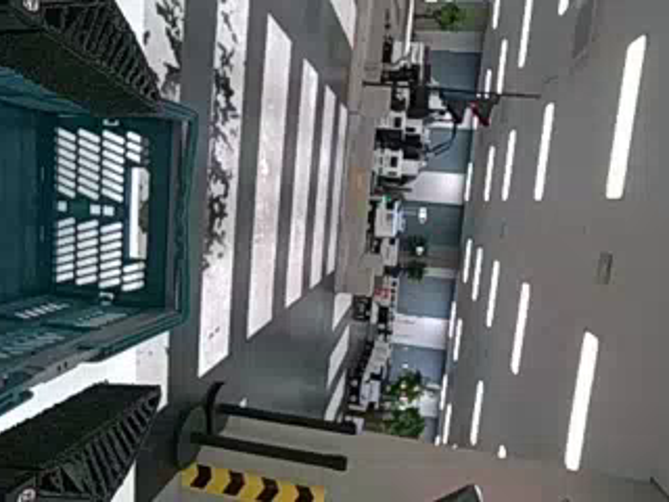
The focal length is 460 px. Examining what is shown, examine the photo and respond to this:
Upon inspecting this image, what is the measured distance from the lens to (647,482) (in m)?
2.73

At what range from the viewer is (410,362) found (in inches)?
553.27

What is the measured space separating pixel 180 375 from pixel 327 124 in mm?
3448

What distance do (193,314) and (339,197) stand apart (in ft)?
13.55

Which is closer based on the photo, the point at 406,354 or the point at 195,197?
the point at 195,197

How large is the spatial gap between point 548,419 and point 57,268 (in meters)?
5.25

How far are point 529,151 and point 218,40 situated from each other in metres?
5.78

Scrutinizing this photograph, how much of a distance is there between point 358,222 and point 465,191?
22.827ft

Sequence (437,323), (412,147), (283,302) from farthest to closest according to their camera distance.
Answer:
(437,323)
(412,147)
(283,302)

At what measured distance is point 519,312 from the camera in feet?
20.95

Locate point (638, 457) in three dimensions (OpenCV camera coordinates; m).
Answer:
(1.983, 1.345, 2.942)

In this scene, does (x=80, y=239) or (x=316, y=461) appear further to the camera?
(x=316, y=461)

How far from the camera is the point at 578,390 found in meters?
4.00

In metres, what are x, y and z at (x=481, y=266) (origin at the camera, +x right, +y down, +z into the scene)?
(3.251, 0.346, 10.021)

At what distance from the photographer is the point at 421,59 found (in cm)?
871.7

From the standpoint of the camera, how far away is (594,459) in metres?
3.54

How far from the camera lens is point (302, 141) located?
409.2 cm

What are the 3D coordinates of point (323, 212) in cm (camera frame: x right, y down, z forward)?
(-13.4, -45.1, 528.9)

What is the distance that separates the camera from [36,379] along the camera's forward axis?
0.28 metres

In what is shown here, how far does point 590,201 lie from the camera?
168.73 inches

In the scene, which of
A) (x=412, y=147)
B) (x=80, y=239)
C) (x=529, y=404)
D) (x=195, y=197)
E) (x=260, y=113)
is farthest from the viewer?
(x=412, y=147)

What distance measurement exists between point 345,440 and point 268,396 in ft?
3.83
